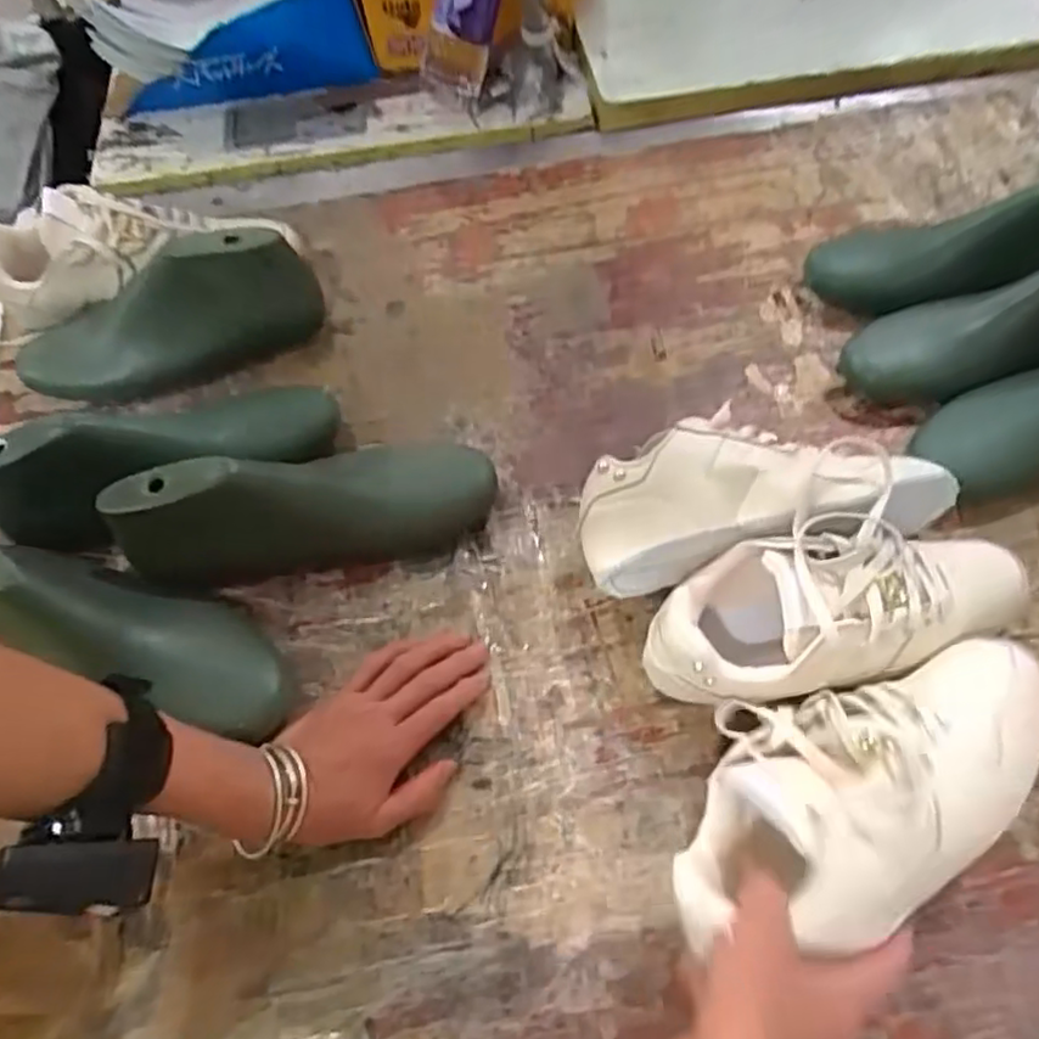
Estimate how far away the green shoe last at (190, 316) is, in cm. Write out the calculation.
Edges: (18, 377), (312, 265)
Actual size across the view ~ 26.3 cm
Size in pixels = sqrt((312 - 18)**2 + (377 - 265)**2) = 315 px
Focal length ~ 750 px
Depth = focal length * actual size / size in pixels = 750 * 26.3 / 315 = 62.6 cm
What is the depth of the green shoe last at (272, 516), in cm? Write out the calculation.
Edges: (100, 516), (497, 490)
Actual size across the view ~ 28.2 cm
Size in pixels = sqrt((497 - 100)**2 + (516 - 490)**2) = 398 px
Depth = focal length * actual size / size in pixels = 750 * 28.2 / 398 = 53.1 cm
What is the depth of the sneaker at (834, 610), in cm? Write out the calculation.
Edges: (642, 654), (1026, 571)
Actual size across the view ~ 25.3 cm
Size in pixels = sqrt((1026 - 642)**2 + (654 - 571)**2) = 393 px
Depth = focal length * actual size / size in pixels = 750 * 25.3 / 393 = 48.3 cm
